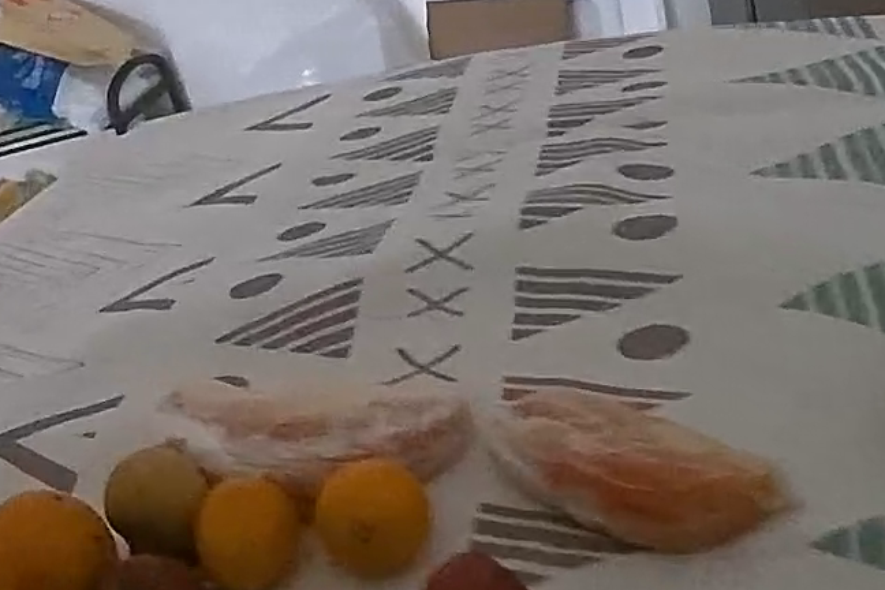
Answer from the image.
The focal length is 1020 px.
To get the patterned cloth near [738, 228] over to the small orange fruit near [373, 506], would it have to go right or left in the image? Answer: Left
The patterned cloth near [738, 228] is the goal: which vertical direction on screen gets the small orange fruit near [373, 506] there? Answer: Up
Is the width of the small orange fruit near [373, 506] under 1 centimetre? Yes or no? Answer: No
